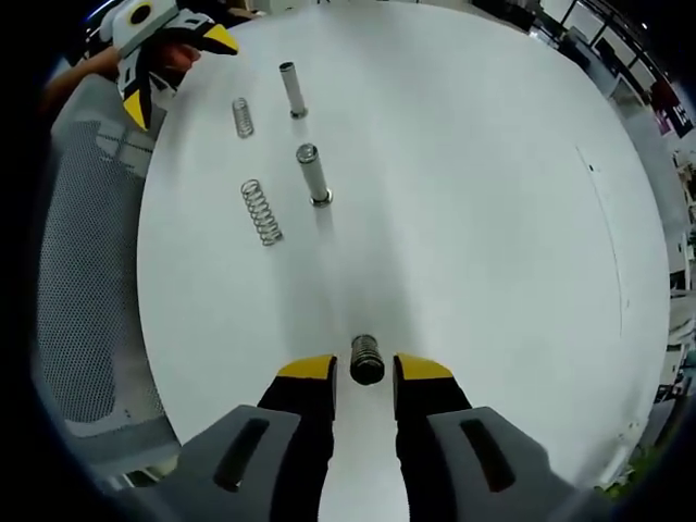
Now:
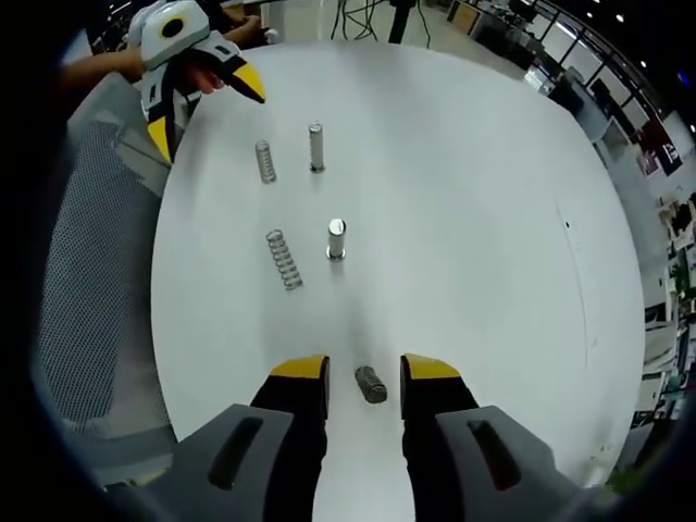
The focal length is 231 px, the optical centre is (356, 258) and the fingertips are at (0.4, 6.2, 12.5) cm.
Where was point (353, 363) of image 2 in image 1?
[349, 332]
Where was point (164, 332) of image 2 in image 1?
[154, 321]
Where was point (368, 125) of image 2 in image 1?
[355, 70]
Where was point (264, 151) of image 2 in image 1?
[242, 108]
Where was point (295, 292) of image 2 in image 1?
[274, 247]
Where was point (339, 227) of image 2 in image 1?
[310, 153]
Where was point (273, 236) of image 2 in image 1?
[248, 187]
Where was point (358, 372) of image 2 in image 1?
[355, 342]
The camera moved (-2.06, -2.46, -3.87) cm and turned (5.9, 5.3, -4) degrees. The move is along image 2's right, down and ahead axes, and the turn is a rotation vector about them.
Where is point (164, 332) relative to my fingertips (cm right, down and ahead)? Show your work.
In image 1: (154, 321)
Lens distortion: too large to triangulate
Estimated depth ~ 16.2 cm
Right of the camera ~ -19.2 cm
Down from the camera ~ 7.3 cm
Offset = (right, down, depth) - fingertips = (-19.2, 7.3, 16.2) - (0.4, 6.2, 12.5) = (-19.6, 1.1, 3.7) cm
Between the fingers? no
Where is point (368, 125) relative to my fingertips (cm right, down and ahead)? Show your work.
In image 1: (355, 70)
Lens distortion: too large to triangulate
Estimated depth ~ 25.8 cm
Right of the camera ~ 1.5 cm
Down from the camera ~ -16.9 cm
Offset = (right, down, depth) - fingertips = (1.5, -16.9, 25.8) - (0.4, 6.2, 12.5) = (1.1, -23.1, 13.3) cm
Between the fingers? no
